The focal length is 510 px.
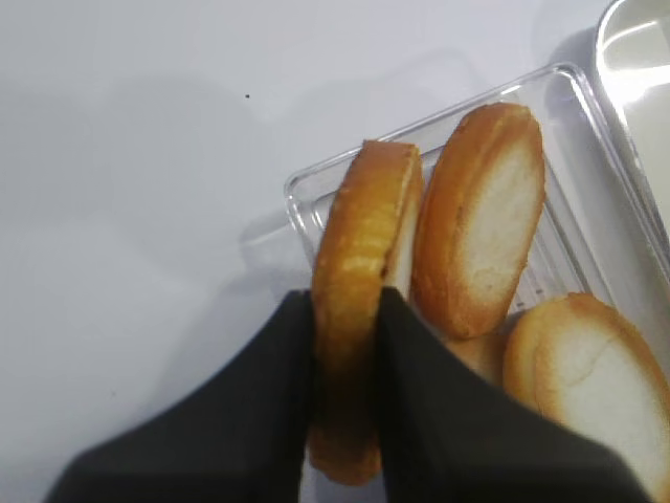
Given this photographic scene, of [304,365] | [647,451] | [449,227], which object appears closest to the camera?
[304,365]

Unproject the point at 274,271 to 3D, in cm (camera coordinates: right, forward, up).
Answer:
(-3.2, 26.5, -2.3)

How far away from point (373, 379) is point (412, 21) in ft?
0.691

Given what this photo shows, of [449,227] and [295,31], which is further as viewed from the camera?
[295,31]

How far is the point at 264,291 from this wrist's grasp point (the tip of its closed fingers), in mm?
149

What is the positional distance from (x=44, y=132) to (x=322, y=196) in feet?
0.498

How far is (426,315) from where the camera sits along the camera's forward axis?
0.656ft

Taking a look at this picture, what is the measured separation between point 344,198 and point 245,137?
0.164m

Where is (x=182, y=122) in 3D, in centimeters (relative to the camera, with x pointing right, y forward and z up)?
(-8.1, 27.0, 5.5)

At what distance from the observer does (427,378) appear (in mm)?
78

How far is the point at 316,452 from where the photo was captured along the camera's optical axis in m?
0.119

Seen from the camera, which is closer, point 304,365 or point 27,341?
point 304,365

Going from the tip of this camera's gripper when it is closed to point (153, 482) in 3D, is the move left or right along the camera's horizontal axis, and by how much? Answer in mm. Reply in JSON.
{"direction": "left", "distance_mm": 18}

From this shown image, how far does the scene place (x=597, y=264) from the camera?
0.839 ft

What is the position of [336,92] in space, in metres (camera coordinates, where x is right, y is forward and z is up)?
(0.000, 0.266, 0.070)

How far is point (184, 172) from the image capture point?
26.9cm

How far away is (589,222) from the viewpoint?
25.7 centimetres

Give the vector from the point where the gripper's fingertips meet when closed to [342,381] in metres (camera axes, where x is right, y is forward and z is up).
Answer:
(0.000, -0.013, -0.004)

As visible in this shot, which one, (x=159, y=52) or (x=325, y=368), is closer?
(x=325, y=368)

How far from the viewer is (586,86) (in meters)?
0.259

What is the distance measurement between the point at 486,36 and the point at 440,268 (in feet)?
0.464

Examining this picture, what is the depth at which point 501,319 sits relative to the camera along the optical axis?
228 mm

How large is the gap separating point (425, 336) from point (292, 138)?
189mm

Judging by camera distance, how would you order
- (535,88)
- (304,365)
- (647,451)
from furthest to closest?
(535,88)
(647,451)
(304,365)

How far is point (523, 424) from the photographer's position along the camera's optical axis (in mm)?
64

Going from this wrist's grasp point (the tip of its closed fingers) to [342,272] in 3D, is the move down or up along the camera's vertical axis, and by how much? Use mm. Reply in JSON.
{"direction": "up", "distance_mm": 19}

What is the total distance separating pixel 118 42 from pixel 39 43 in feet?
0.143
